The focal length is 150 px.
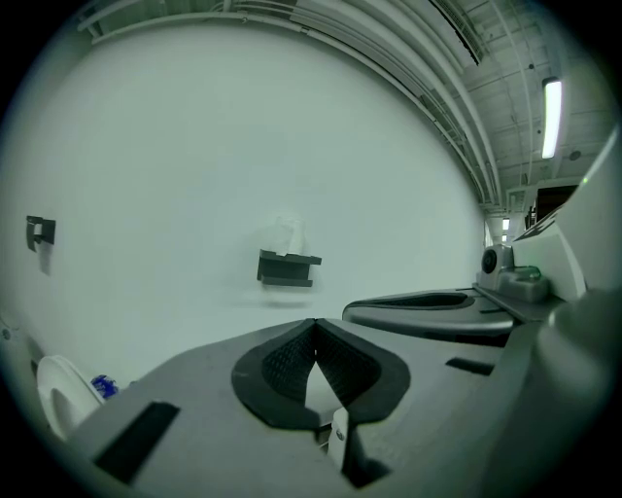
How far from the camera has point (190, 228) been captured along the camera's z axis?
35.8 centimetres

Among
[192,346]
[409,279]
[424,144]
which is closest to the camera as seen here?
[192,346]

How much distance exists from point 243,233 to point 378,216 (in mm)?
575

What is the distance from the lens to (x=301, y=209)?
0.496 meters

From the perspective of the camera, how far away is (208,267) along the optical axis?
1.255 ft

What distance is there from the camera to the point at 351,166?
0.582m

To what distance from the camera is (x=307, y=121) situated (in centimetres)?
49.7

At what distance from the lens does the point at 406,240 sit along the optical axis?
2.425 feet

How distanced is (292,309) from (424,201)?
1.051 meters

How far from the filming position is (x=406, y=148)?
77.6 centimetres

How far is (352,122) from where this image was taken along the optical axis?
1.936 feet

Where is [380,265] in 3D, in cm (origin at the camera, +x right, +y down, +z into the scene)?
(32.1, 8.0, 65.1)

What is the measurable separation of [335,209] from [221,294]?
49.4cm

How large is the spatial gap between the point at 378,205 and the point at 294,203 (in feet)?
1.339

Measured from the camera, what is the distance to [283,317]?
476 mm

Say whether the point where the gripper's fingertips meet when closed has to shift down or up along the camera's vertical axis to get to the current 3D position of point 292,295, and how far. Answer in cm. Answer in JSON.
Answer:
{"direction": "down", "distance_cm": 10.9}

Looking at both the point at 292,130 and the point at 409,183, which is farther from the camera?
the point at 409,183

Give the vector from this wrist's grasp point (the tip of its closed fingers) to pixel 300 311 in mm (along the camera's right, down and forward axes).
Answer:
(-49, 175, 391)

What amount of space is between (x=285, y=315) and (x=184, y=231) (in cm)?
42.0

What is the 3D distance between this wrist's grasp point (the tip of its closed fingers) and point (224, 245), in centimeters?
40.2

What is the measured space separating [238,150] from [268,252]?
0.365m

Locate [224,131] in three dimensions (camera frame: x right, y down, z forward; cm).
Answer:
(-30.1, -39.8, 37.8)

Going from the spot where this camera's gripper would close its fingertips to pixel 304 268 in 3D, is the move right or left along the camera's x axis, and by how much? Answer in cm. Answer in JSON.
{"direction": "left", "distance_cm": 3.3}

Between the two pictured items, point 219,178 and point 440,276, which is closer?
point 219,178

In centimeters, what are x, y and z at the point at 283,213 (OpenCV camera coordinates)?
(-9.5, -11.4, 47.1)

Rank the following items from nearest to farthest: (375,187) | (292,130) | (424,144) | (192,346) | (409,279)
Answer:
(192,346) → (292,130) → (375,187) → (409,279) → (424,144)
